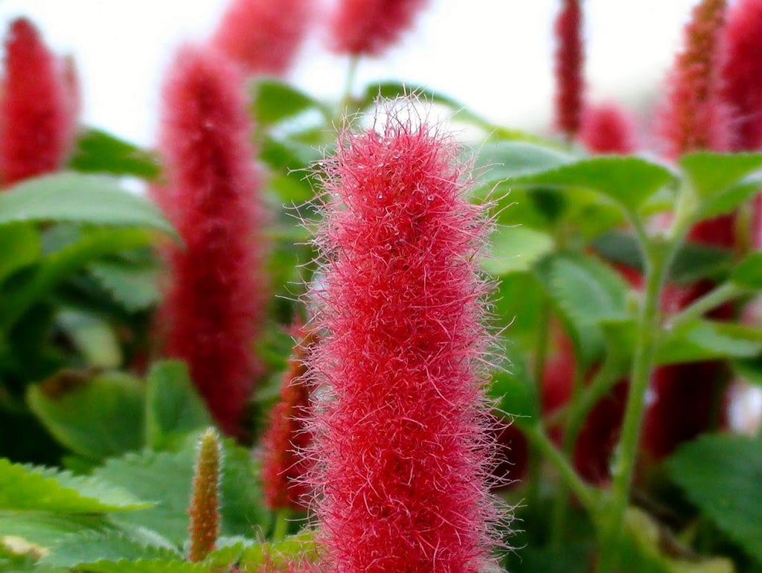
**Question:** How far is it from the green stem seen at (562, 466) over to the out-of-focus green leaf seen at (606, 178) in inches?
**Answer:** Somewhere around 1.8 inches.

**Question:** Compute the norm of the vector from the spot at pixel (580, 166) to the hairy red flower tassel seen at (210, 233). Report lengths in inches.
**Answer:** About 2.4 inches apart.

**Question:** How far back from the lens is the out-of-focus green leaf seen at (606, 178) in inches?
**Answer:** That's 8.6 inches.

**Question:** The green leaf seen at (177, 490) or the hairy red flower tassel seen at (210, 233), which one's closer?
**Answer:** Going with the green leaf.

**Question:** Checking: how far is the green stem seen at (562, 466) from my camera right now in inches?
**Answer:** Somewhere near 8.6 inches.

